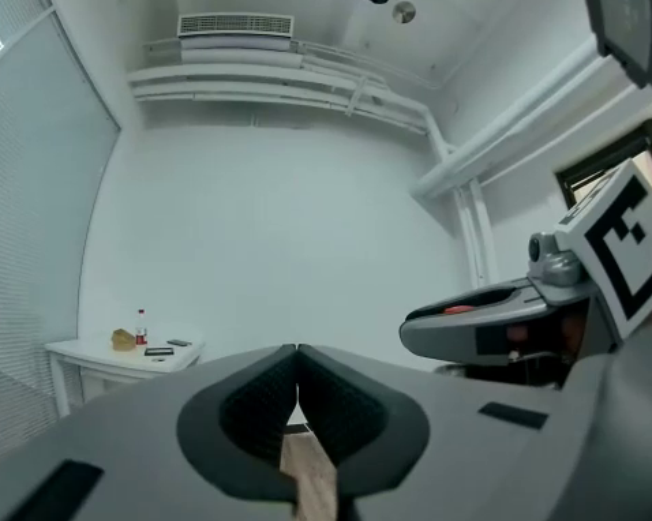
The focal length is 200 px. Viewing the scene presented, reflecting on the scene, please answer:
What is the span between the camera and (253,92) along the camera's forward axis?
128.6 centimetres

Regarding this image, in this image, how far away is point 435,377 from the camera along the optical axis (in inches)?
2.95

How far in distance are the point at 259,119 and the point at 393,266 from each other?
6.097 ft

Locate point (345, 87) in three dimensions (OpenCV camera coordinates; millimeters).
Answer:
(217, -1453, 1411)

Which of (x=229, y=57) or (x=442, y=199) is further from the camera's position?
(x=442, y=199)

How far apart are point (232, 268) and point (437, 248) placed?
1.924 m

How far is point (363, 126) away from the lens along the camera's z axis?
6.516ft

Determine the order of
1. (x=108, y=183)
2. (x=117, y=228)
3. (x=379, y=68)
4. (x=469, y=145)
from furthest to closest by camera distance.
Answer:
(x=379, y=68) → (x=469, y=145) → (x=117, y=228) → (x=108, y=183)

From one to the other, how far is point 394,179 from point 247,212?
148.8 centimetres

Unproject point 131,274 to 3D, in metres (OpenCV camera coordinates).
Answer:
(-1.377, 0.136, 1.086)

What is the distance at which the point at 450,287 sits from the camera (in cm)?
200.3

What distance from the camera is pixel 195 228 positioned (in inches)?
51.52

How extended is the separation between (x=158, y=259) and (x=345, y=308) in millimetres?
1453

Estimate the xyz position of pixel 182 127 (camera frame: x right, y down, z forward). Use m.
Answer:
(-1.288, -1.216, 1.358)

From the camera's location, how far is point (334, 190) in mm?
1734

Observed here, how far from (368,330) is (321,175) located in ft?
4.504

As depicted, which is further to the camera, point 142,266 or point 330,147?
point 330,147

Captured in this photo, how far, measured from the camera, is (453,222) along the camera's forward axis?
2177 millimetres

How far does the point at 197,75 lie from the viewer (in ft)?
3.519

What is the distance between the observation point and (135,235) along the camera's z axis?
1.127 metres

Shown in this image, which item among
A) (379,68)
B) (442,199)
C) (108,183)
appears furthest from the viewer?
(442,199)

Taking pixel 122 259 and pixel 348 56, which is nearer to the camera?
pixel 122 259

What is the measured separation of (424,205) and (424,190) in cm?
18.0
